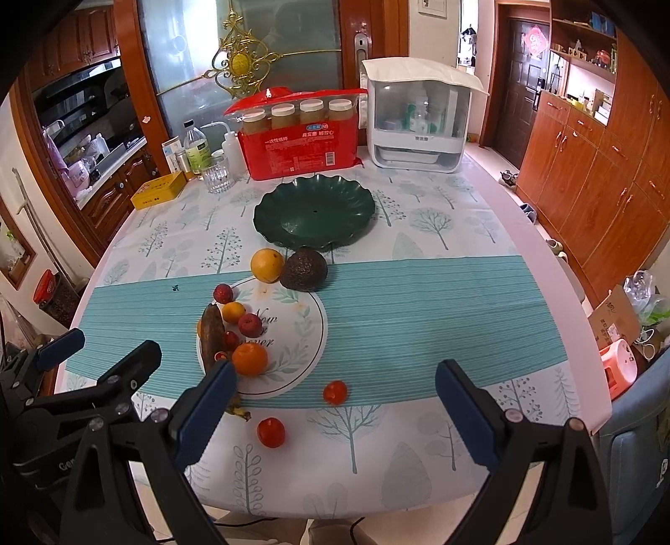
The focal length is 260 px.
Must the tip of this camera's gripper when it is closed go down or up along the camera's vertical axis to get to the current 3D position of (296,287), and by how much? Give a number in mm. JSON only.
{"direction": "up", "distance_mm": 38}

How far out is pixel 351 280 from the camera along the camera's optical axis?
40.3 cm

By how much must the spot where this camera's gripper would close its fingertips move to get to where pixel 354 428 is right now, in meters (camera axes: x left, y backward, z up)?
(-0.020, -0.142, -0.129)

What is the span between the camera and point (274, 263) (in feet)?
1.25

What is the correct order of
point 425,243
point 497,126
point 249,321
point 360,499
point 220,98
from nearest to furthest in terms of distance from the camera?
point 360,499, point 249,321, point 425,243, point 220,98, point 497,126

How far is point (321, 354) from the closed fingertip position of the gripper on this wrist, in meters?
0.21

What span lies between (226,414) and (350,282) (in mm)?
267

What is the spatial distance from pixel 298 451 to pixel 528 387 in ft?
1.07

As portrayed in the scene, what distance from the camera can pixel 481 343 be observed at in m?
0.32

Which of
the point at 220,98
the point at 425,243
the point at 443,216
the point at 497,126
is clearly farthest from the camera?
the point at 497,126

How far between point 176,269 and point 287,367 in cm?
31.8

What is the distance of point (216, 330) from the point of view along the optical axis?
30.2 centimetres

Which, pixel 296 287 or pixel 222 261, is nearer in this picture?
pixel 296 287

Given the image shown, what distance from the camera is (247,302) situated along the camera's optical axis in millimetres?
388

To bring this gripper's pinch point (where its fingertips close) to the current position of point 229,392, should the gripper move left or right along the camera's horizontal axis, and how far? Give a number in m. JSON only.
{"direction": "left", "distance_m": 0.051}

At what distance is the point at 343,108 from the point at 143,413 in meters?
0.71

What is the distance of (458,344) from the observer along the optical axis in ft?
1.06

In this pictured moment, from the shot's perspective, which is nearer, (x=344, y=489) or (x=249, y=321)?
(x=344, y=489)

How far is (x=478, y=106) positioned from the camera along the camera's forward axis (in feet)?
7.21

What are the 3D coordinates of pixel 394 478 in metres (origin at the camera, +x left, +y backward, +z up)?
(-0.068, -0.230, -0.218)

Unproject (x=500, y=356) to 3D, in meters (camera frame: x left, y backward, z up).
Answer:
(-0.237, -0.306, -0.098)

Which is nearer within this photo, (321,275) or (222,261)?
(321,275)

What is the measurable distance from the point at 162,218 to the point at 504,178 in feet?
8.38

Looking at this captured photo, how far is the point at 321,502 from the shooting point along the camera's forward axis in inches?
8.50

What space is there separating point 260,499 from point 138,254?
0.58m

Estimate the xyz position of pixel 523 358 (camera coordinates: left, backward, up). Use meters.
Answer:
(-0.281, -0.298, -0.105)

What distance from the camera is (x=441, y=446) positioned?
24.7 centimetres
